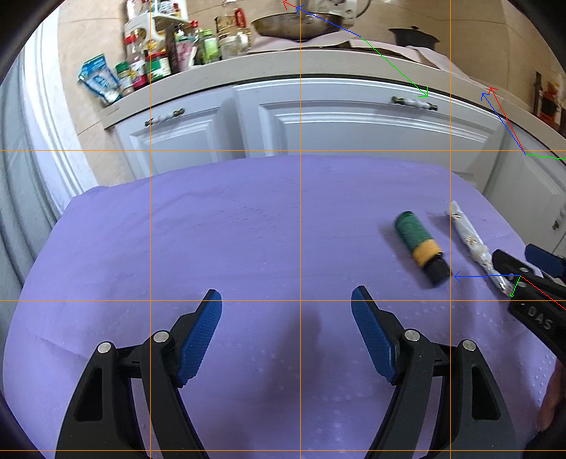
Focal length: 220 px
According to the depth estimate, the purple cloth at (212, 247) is 19.2 cm from the camera.
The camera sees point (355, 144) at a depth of 45.2 cm.
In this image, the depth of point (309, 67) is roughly 35.5 cm.
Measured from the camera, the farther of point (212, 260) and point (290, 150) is point (290, 150).
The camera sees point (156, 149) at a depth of 49.3 cm.
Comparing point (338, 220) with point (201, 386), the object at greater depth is point (338, 220).
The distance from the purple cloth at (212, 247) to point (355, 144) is 41.2 cm.
